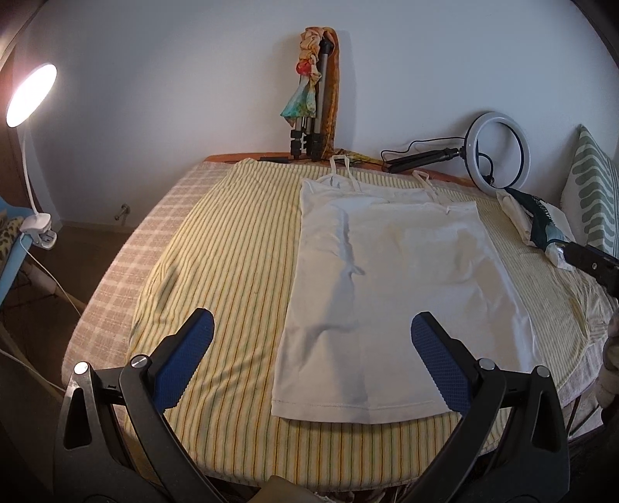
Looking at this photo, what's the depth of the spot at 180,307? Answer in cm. ~24.4 cm
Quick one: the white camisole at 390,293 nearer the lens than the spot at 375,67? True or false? true
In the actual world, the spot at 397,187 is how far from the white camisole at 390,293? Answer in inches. ~11.9 in
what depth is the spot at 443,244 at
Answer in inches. ~13.3 in
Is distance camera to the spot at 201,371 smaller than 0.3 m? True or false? true
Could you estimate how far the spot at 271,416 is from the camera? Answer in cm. ~16.7 cm
